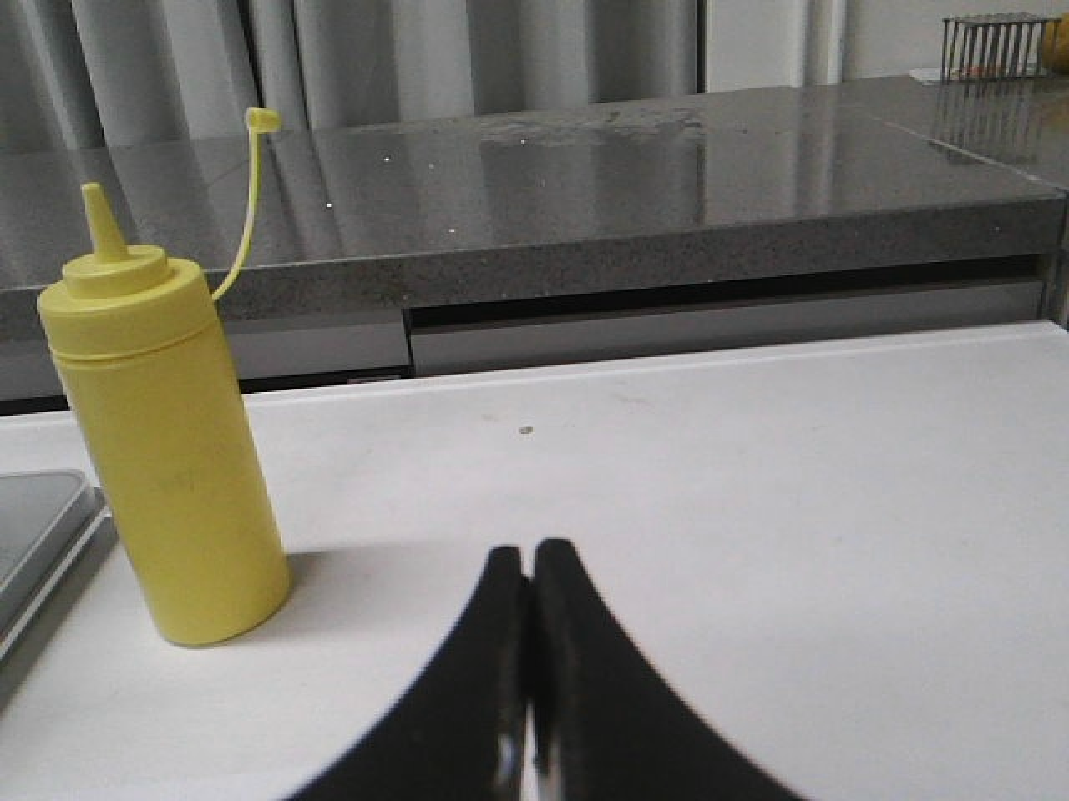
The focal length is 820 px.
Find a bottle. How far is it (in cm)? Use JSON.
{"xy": [142, 359], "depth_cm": 30.8}
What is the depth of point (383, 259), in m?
0.560
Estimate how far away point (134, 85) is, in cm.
112.0
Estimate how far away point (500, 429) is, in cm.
52.7
